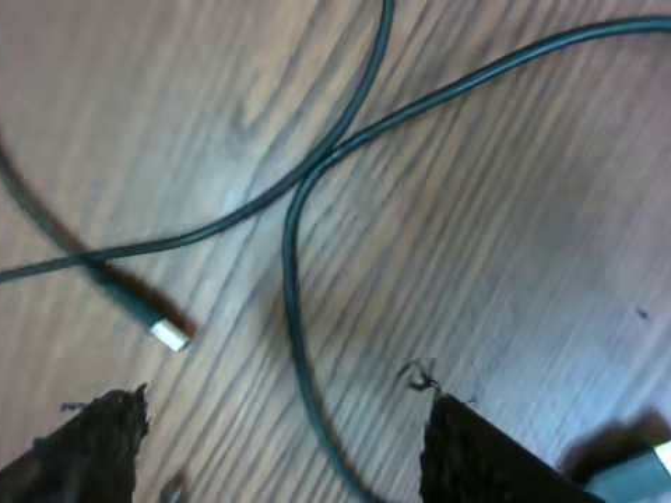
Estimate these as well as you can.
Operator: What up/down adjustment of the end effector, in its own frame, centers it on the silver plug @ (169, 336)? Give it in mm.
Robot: Down by 26 mm.
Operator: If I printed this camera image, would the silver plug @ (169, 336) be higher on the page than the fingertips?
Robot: Yes.
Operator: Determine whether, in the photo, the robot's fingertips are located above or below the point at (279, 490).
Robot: Above.
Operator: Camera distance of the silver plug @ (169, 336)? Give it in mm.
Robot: 166 mm.
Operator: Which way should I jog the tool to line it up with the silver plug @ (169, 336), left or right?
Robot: Left.
